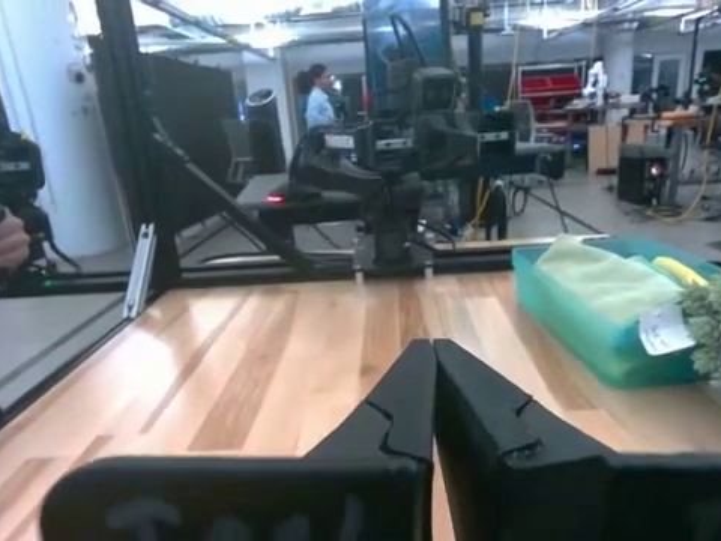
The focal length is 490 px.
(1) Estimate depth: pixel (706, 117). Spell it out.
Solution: four hundred seven centimetres
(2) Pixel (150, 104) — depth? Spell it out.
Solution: seventy-two centimetres
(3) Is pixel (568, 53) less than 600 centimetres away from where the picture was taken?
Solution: yep
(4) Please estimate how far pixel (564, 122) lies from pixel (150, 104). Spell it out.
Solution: four hundred eighty-eight centimetres
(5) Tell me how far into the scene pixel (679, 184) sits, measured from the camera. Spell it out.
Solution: four hundred forty centimetres
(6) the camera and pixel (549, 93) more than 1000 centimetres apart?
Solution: nope
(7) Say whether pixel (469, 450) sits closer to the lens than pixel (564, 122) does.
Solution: yep
